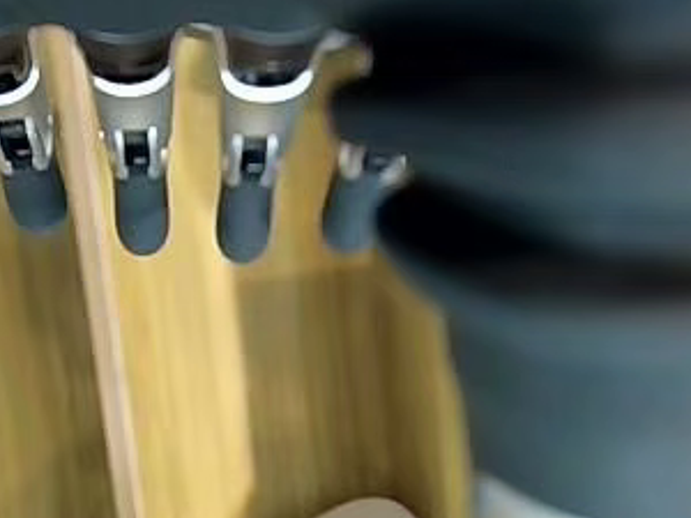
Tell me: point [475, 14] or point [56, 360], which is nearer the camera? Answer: point [475, 14]
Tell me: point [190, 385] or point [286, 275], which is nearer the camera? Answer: point [190, 385]
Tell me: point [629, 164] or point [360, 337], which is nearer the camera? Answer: point [629, 164]
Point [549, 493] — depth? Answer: 7.0 centimeters
